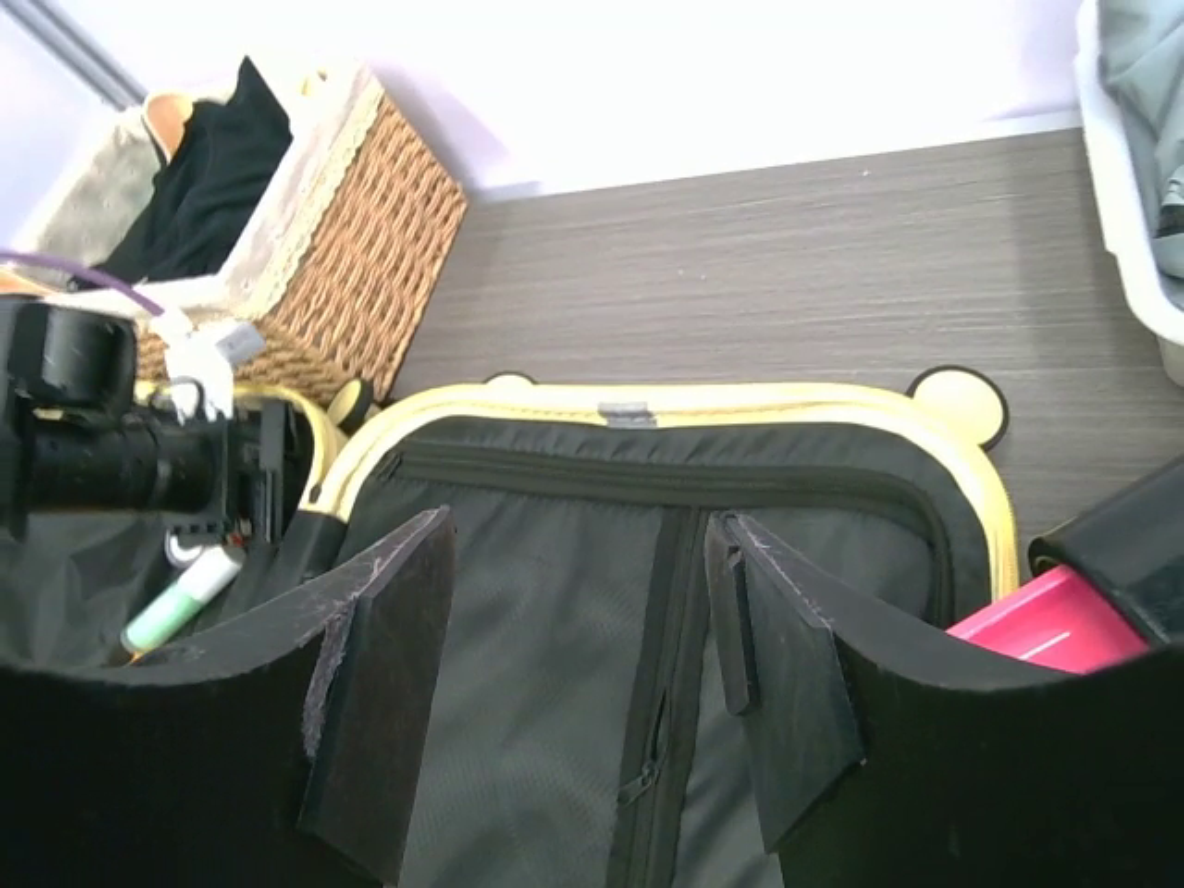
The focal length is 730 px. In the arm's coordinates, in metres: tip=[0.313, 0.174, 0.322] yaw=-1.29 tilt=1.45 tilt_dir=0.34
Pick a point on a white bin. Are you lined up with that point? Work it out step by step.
White bin: at (1133, 259)
Spot straight below the gripper: (817, 755)
Gap right in the image ≈ 0.191 m
Gap up in the image ≈ 0.189 m
Image right, in the arm's axes = (cos(yaw), sin(yaw)) = (cos(-1.29), sin(-1.29)) = (0.277, -0.961)
Image up, in the arm's axes = (-sin(yaw), cos(yaw)) = (0.961, 0.277)
Move = gap right × image right + gap up × image up = 0.191 × (0.277, -0.961) + 0.189 × (0.961, 0.277) = (0.235, -0.131) m
New position = tip + move = (0.313, 0.174) + (0.235, -0.131) = (0.548, 0.043) m
Distance to move = √(0.235² + (-0.131)²) = 0.269 m
Lined up (within 0.02 m)? 0.269 ≥ 0.02, so no
